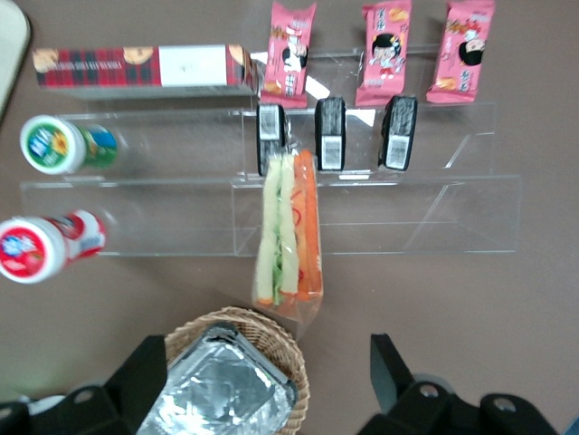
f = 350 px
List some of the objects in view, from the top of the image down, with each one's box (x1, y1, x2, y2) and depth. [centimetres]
pink snack packet: [427, 0, 495, 103]; 39.7 cm
pink snack packet: [356, 0, 412, 106]; 40.3 cm
pink snack packet: [261, 2, 317, 108]; 41.9 cm
red plaid cookie box: [33, 44, 258, 99]; 38.0 cm
black wrapped package: [379, 96, 418, 171]; 34.5 cm
black wrapped package: [315, 97, 346, 170]; 34.7 cm
clear acrylic shelf: [62, 103, 496, 180]; 50.0 cm
black wrapped package: [256, 104, 287, 176]; 35.2 cm
white bottle green label: [26, 123, 118, 168]; 33.8 cm
clear acrylic shelf: [22, 172, 521, 256]; 50.3 cm
white bottle red label: [0, 210, 106, 282]; 29.0 cm
wicker basket: [166, 307, 310, 435]; 49.1 cm
silver foil package: [138, 323, 298, 435]; 49.0 cm

